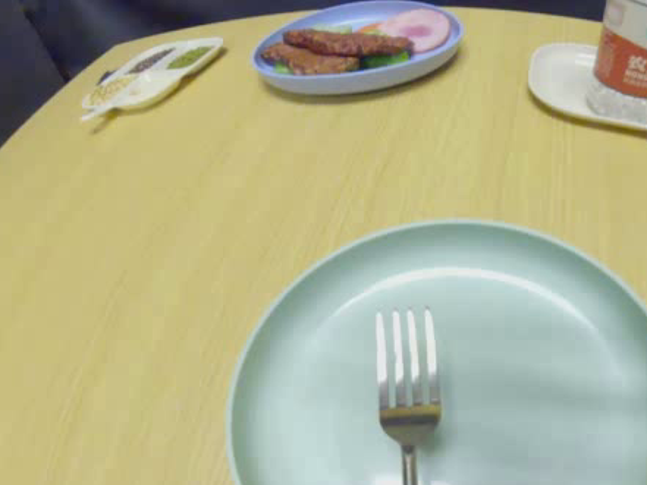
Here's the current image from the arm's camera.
Ranking the point at column 291, row 223 and the blue dish at pixel column 355, row 47 by distance from the camera, which comes out farther? blue dish at pixel column 355, row 47
Can you tell me whether the table at pixel column 87, row 292 or the small white tray at pixel column 564, row 76 is closer to the camera? table
Which of these two is further from the camera: the pale green plate at pixel column 587, row 364, the small sauce dish at pixel column 148, row 76? small sauce dish
